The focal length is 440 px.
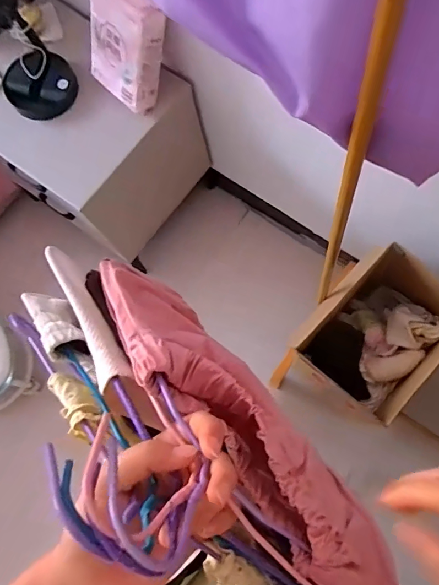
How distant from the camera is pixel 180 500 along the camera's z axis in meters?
0.215

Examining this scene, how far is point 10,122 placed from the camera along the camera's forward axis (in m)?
1.122

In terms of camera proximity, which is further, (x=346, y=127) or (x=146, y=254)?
(x=146, y=254)

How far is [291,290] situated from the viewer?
62.90 inches

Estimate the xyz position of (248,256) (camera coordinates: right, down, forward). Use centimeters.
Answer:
(11.1, -12.5, 158.4)

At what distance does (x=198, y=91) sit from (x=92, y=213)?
475 millimetres

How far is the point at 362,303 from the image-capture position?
3.633 ft

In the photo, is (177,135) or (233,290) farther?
(233,290)

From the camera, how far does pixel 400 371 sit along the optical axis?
0.979 m

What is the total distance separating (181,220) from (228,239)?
0.587ft

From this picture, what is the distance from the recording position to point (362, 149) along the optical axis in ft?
1.601

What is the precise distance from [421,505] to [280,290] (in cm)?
141.2

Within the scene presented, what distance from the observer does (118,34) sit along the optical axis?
0.984 metres

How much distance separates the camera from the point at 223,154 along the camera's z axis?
1407mm

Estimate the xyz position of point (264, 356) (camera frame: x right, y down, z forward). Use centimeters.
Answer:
(18.0, 24.8, 165.2)

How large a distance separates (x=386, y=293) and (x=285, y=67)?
767 millimetres

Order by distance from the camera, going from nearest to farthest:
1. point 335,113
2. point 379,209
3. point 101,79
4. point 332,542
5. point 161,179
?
1. point 332,542
2. point 335,113
3. point 379,209
4. point 101,79
5. point 161,179

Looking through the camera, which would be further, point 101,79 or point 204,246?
point 204,246

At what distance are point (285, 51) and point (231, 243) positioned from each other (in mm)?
1141

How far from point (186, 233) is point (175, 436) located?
1.280 metres

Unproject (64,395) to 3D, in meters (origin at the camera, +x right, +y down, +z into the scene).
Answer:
(-0.106, 0.073, 0.316)

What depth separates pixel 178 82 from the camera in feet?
3.475

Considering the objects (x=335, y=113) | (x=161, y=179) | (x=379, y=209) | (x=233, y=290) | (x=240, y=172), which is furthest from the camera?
(x=233, y=290)
